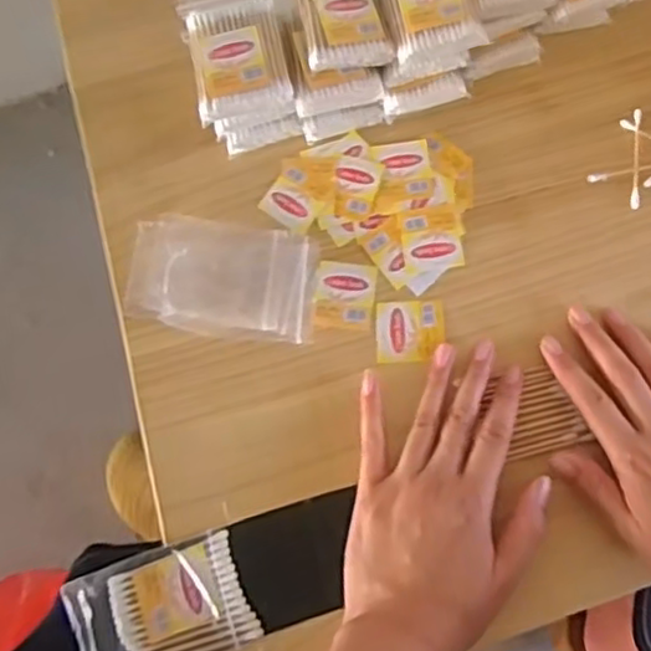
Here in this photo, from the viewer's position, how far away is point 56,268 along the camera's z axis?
1053mm

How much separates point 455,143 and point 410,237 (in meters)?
0.075

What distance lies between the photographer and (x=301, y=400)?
1.650ft

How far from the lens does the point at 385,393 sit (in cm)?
50.2

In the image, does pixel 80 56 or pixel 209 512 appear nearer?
pixel 209 512

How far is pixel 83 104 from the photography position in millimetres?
562

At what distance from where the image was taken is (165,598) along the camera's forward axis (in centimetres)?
49.1

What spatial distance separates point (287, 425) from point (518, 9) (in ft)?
0.995

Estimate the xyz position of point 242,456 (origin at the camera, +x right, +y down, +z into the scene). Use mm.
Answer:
(-48, 76, 504)

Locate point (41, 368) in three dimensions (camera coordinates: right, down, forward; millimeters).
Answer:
(-349, 46, 1041)

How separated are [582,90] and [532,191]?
85 mm

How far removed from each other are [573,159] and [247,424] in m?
0.275

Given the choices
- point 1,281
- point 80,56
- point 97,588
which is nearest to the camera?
point 97,588

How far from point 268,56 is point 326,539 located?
0.295 meters

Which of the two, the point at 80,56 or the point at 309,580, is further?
the point at 80,56

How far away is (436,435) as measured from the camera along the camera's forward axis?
18.76 inches

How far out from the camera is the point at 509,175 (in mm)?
520

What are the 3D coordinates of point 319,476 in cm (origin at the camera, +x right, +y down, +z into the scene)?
(-0.2, 8.8, 49.7)

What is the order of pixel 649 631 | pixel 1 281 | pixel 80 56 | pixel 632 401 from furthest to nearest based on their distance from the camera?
pixel 1 281 > pixel 649 631 > pixel 80 56 > pixel 632 401

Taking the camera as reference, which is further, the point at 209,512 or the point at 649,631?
the point at 649,631

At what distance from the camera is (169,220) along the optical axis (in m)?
0.535

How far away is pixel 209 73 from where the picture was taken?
0.487m

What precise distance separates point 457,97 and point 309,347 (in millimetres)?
192
